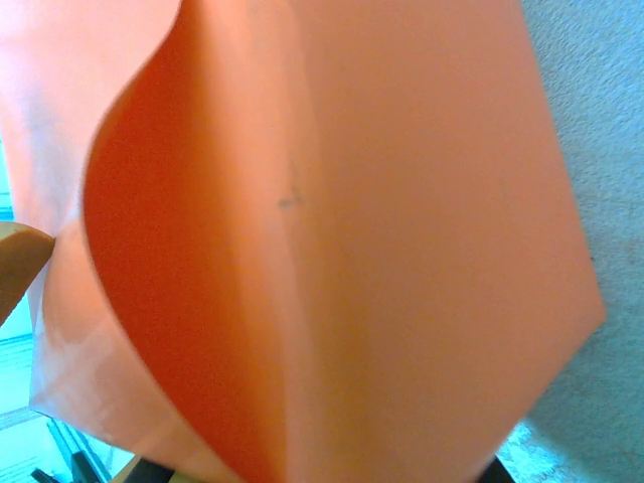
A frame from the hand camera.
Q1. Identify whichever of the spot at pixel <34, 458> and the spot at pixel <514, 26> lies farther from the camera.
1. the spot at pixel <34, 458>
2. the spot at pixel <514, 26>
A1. 1.

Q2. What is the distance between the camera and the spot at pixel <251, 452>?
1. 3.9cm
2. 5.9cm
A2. 2.

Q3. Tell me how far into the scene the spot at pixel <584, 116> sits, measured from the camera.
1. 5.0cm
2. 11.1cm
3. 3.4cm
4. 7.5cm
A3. 4.

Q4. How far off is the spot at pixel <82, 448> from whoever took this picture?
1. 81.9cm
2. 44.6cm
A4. 2.

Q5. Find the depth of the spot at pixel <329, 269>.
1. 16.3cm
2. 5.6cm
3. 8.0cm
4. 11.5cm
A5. 2.

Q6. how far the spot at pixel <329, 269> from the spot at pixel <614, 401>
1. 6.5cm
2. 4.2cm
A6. 1.

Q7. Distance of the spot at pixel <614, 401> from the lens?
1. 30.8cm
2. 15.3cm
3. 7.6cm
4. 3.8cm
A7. 3.

